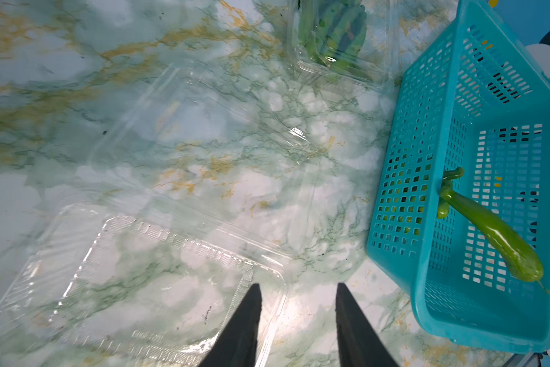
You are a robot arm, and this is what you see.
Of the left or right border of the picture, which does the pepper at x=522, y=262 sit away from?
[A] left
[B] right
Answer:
A
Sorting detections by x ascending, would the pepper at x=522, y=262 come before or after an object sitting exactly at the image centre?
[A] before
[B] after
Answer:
B
